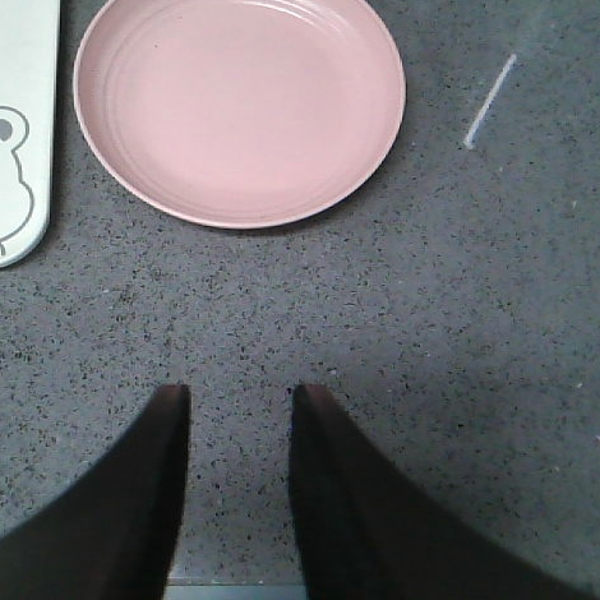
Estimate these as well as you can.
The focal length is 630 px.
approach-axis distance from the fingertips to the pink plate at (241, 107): 307 mm
